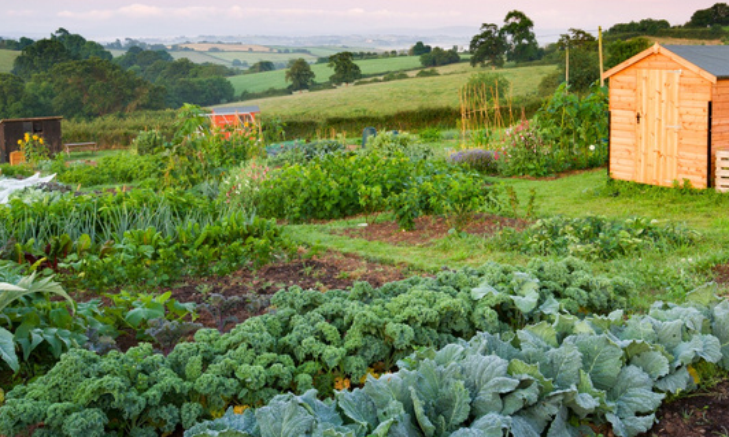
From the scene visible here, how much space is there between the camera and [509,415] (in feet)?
9.02

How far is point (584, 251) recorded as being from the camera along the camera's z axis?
6.38 meters

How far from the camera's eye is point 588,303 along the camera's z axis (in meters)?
4.33

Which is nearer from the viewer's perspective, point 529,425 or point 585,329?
point 529,425

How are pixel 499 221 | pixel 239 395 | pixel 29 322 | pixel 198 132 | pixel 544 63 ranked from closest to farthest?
pixel 239 395 → pixel 29 322 → pixel 499 221 → pixel 198 132 → pixel 544 63

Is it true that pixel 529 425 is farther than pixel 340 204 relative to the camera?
No

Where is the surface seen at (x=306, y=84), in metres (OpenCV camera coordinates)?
(-4.89, -11.41, 57.39)

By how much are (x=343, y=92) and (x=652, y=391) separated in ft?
146

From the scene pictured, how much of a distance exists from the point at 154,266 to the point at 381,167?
176 inches

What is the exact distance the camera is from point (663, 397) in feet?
9.96

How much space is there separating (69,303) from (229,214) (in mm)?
3050

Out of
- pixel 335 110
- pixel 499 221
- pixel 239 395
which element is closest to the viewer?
pixel 239 395

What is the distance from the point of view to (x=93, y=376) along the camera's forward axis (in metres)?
3.20

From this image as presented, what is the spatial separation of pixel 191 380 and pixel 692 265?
14.2 feet

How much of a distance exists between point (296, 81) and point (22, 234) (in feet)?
172

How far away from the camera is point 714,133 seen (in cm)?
990

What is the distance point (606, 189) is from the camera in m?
10.9

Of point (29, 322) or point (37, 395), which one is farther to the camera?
point (29, 322)

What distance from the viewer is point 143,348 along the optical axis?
3.51m

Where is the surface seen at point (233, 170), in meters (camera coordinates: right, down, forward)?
(-2.11, -0.80, 11.15)

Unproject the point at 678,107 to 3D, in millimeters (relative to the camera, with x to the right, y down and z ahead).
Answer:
(4758, -1687, 10152)

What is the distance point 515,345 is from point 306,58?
6345 cm

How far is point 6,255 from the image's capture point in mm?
6173
